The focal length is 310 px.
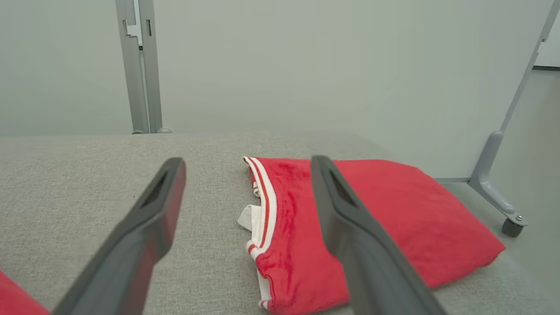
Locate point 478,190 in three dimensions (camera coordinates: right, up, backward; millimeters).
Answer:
(600, -100, -1040)

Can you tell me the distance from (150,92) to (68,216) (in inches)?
19.90

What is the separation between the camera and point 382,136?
35.92 inches

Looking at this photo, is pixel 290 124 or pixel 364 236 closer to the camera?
pixel 364 236

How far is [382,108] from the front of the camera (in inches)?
34.11

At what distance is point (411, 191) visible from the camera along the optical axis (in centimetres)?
34.5

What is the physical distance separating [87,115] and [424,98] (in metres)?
0.866

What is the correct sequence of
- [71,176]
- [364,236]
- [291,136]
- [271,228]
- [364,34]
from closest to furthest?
[364,236] → [271,228] → [71,176] → [291,136] → [364,34]

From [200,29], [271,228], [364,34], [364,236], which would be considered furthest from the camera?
[364,34]

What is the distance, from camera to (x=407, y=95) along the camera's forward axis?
33.93 inches

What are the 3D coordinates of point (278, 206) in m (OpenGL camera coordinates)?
(-0.002, -0.047, -0.309)

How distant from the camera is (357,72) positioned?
802 mm

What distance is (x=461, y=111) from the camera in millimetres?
915

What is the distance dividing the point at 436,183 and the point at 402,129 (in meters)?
0.576

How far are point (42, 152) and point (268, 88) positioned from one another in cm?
52.1

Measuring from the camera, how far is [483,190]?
3.371ft

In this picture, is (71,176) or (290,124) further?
(290,124)

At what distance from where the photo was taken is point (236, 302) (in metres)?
0.240

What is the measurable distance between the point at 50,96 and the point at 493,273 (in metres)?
0.845

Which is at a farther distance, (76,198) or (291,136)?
(291,136)

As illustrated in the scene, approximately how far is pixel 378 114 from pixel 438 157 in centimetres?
25.6

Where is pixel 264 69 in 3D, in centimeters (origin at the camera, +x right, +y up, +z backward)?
(-3.8, 21.3, -75.3)

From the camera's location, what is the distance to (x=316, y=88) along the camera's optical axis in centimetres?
80.3
